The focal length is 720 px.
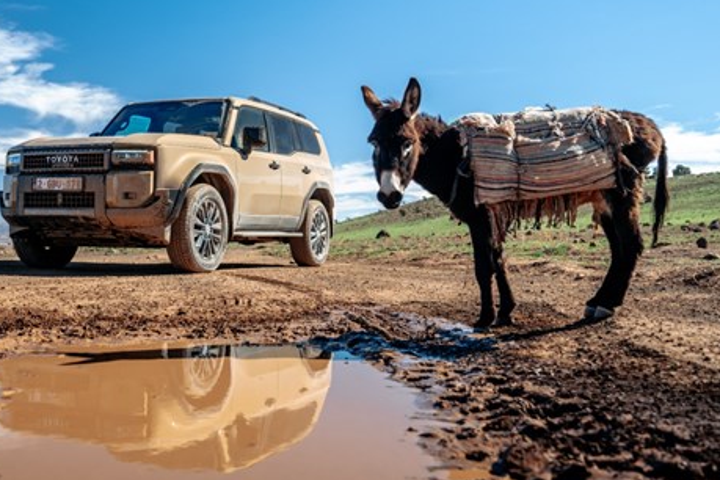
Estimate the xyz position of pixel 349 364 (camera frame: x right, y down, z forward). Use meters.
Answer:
(-0.07, 0.73, 4.22)

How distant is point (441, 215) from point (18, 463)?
29261mm

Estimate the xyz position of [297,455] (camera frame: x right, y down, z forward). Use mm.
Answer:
(-226, 770, 2565)

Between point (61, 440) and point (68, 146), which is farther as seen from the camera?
point (68, 146)

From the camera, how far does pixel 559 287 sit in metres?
8.50

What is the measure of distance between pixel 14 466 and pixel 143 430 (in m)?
0.54

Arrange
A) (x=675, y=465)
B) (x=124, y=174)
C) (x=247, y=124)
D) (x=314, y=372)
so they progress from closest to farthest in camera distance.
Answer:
(x=675, y=465) → (x=314, y=372) → (x=124, y=174) → (x=247, y=124)

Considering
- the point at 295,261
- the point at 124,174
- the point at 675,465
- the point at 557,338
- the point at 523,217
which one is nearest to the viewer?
the point at 675,465

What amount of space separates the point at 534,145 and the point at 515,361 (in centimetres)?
205

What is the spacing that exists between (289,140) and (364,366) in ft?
23.3

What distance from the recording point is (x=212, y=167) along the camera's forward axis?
337 inches

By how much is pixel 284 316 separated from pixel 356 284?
270cm

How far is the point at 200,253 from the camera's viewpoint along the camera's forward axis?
862 centimetres

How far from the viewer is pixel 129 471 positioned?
2.33m

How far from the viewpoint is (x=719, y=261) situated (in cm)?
1094

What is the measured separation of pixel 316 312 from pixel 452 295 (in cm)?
203

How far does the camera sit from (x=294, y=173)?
34.8ft

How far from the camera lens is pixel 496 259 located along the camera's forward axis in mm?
5451

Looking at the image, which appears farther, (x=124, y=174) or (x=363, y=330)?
(x=124, y=174)

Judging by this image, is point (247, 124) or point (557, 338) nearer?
point (557, 338)

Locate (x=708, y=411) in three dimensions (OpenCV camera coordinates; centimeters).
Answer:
(143, 71, 307)

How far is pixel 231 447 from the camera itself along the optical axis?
2.62 metres

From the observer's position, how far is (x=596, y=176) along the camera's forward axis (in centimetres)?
563
